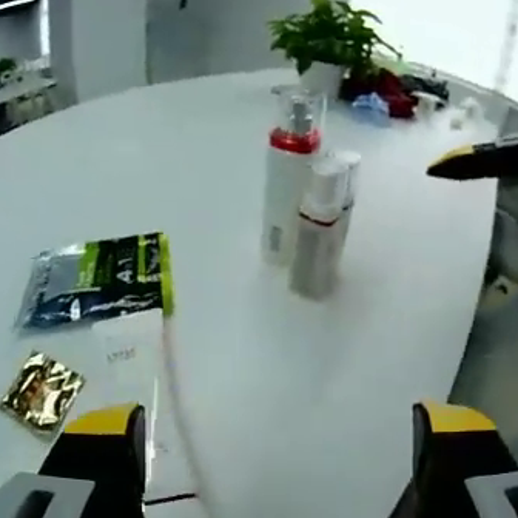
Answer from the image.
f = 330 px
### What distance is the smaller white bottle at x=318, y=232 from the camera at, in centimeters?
24.5 centimeters

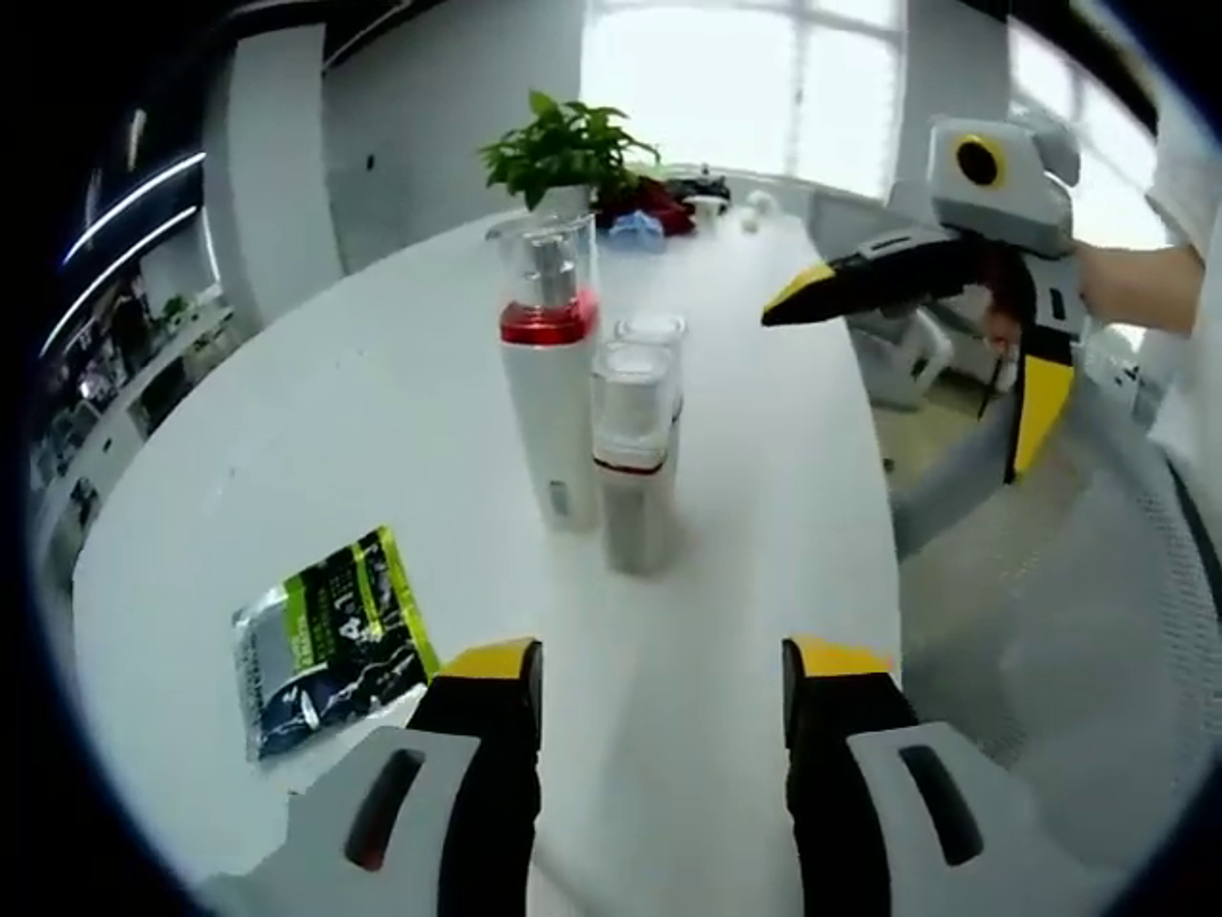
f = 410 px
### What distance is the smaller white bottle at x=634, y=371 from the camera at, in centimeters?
13.5 centimeters

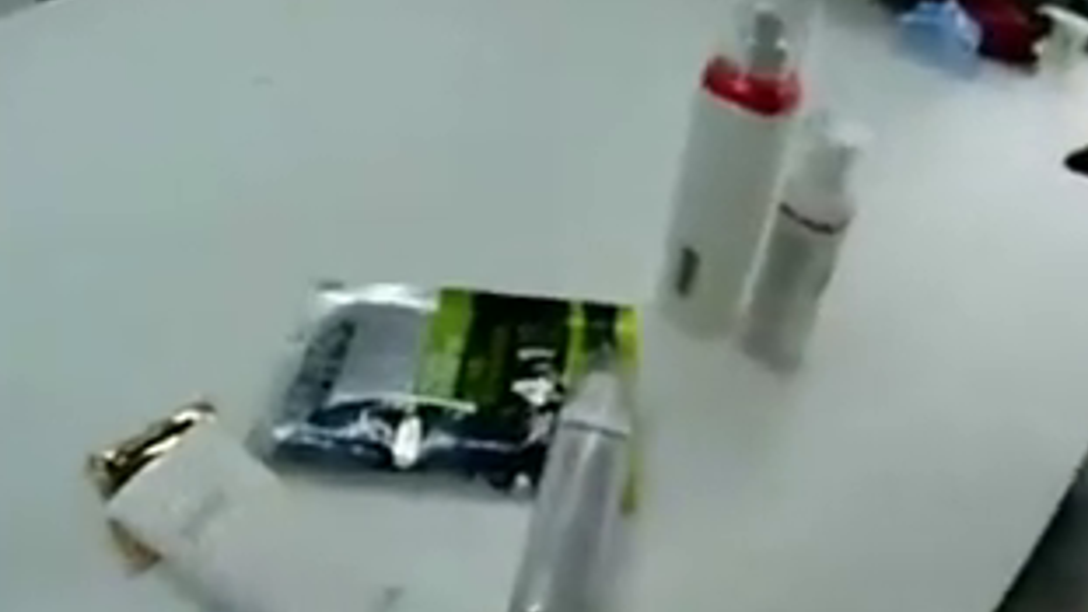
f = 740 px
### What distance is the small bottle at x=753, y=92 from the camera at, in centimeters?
28.9 centimeters

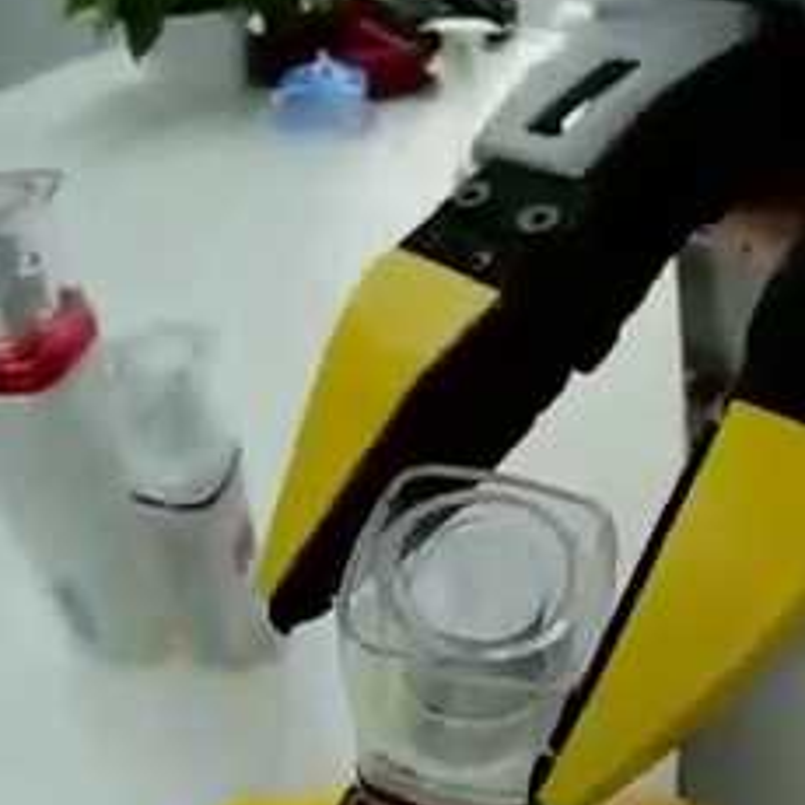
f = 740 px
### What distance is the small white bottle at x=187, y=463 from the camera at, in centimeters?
18.5 centimeters

